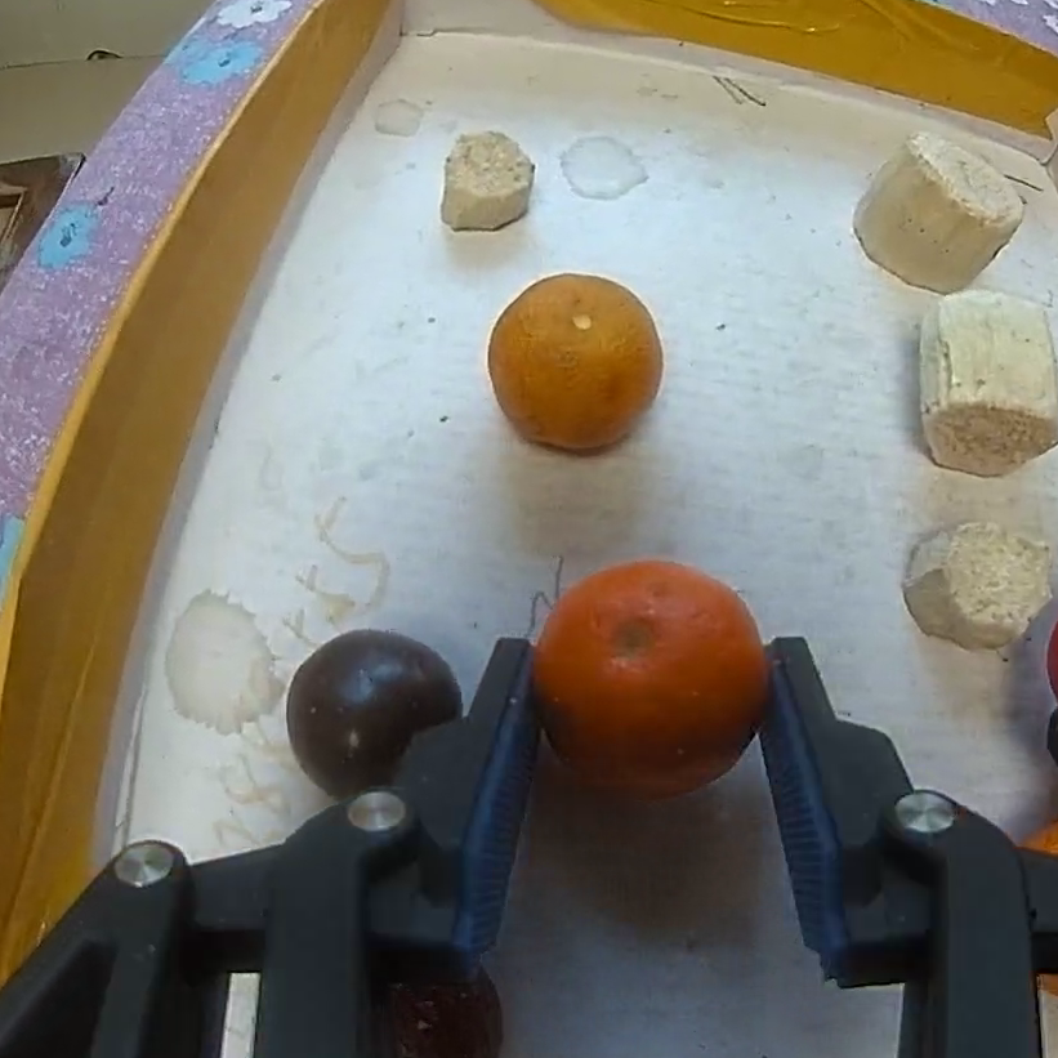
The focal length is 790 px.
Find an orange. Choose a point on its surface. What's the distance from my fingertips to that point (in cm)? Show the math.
Where the fingertips would meet: at (643, 661), depth ~ 13.1 cm
Orange: at (646, 659), depth ~ 10.3 cm
Forward = object depth - fingertip depth = 10.3 - 13.1 = -2.8 cm
Right of the fingertips ~ 0.0 cm
Down from the fingertips ~ -0.8 cm
Straight-line distance = sqrt(forward**2 + right**2 + down**2) = sqrt((-2.8)**2 + 0.0**2 + (-0.8)**2) = 2.9 cm
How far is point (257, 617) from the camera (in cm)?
12.6
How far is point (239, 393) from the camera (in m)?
0.146
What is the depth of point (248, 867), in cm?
7.0
